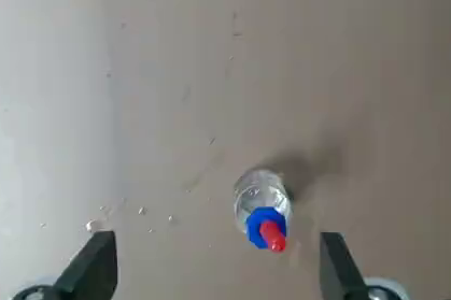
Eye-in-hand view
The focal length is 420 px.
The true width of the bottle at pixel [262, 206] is 2 inches.
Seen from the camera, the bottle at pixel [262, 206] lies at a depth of 14 inches.
